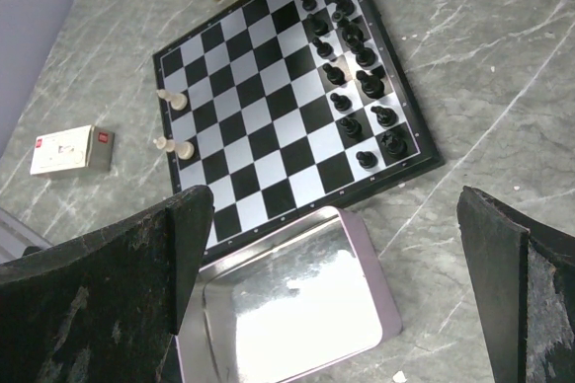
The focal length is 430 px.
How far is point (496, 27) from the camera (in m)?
0.389
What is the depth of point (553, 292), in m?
0.078
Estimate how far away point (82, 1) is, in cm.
67.1
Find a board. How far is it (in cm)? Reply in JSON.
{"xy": [274, 161], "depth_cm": 42.8}
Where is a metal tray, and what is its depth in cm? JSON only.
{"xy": [291, 306], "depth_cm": 39.7}
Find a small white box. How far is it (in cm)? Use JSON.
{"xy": [73, 151], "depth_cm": 53.0}
